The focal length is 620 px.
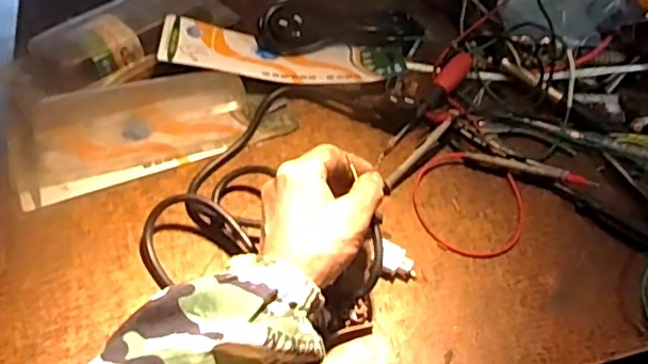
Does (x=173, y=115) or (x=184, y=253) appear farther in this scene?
(x=173, y=115)

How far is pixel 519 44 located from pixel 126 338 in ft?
1.641

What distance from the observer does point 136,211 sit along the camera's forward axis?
21.51 inches

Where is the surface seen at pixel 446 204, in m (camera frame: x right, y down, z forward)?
(0.113, 0.020, 0.562)

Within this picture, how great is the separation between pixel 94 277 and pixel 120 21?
27.9 cm

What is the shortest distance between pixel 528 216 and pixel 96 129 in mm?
404

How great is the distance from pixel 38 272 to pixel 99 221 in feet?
0.197

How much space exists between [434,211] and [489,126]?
0.118 m

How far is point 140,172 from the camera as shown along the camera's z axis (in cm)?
57.6

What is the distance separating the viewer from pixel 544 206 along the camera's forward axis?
56.1 cm

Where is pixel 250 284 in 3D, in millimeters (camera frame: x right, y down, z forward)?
(-44, 64, 396)

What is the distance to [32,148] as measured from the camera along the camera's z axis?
1.895 feet

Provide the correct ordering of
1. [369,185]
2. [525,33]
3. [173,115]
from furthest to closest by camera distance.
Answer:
[525,33], [173,115], [369,185]

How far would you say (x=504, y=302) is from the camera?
19.64 inches

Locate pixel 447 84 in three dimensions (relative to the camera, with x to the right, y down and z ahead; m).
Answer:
(0.128, -0.100, 0.630)

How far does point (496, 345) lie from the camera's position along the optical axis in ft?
1.563

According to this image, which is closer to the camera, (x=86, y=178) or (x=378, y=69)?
(x=86, y=178)

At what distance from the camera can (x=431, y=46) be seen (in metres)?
0.702

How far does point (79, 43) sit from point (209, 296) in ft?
1.158

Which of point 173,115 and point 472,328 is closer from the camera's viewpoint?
point 472,328

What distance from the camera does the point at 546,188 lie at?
570 mm

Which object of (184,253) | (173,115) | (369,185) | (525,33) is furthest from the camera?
(525,33)

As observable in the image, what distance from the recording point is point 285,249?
1.380 feet
